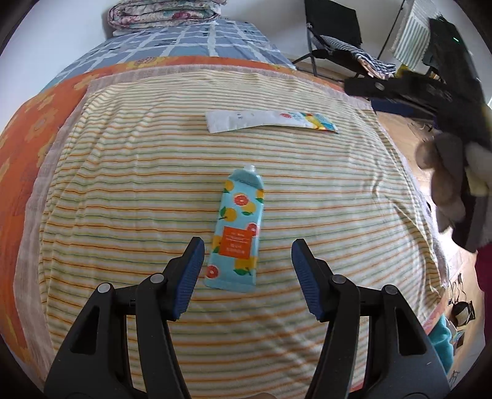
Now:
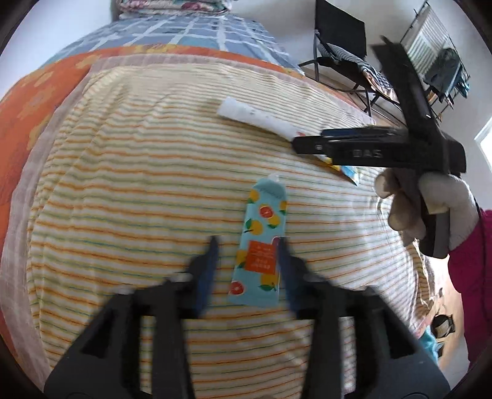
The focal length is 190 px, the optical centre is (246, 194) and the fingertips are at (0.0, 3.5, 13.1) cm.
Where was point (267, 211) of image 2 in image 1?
[242, 199]
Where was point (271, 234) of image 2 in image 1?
[246, 220]
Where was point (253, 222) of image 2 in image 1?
[227, 209]
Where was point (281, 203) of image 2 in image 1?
[258, 191]
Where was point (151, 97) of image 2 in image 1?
[140, 109]
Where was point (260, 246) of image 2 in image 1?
[234, 232]
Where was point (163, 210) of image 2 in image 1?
[150, 205]
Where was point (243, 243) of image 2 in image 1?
[217, 229]
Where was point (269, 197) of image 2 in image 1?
[244, 186]
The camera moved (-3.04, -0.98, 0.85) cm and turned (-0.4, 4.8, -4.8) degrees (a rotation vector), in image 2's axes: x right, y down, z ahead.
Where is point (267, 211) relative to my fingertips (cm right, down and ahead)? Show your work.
In image 1: (242, 199)
Lens distortion: small
With the camera's turn undone = (242, 199) rotated by (0.4, -4.8, 4.8) degrees = (226, 197)
Shift in x = 226 − 267 = -41 px
Pixels from centre = 226 − 246 = -20 px
Depth = (focal length × move right − pixels from centre × move ahead) / shift = (190 × (-3.04) − (-20) × 0.85) / (-41) = (-577.6 − (-17)) / (-41) = -560.6 / (-41) = 13.7 cm
Right of the camera = (x − centre x) × depth / focal length = (267 − 246) × 13.7 / 190 = 1.5 cm
Down from the camera = (y − centre y) × depth / focal length = (211 − 194) × 13.7 / 190 = 1.2 cm
From the fingertips = (right, down, depth) − fingertips = (1.5, 1.2, 13.7) − (0.0, 3.5, 13.1) = (1.5, -2.3, 0.6) cm
Between the fingers? no
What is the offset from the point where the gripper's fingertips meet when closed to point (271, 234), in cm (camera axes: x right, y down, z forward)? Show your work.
In image 1: (246, 220)
Lens distortion: small
With the camera's turn undone = (246, 220) rotated by (0.4, -4.8, 4.8) degrees = (228, 218)
Shift in x = 228 − 271 = -43 px
Pixels from centre = 228 − 246 = -18 px
Depth = (focal length × move right − pixels from centre × move ahead) / shift = (190 × (-3.04) − (-18) × 0.85) / (-43) = (-577.6 − (-15.3)) / (-43) = -562.3 / (-43) = 13.1 cm
Right of the camera = (x − centre x) × depth / focal length = (271 − 246) × 13.1 / 190 = 1.7 cm
Down from the camera = (y − centre y) × depth / focal length = (234 − 194) × 13.1 / 190 = 2.8 cm
From the fingertips = (right, down, depth) − fingertips = (1.7, 2.8, 13.1) − (0.0, 3.5, 13.1) = (1.7, -0.7, 0.0) cm
Between the fingers? yes
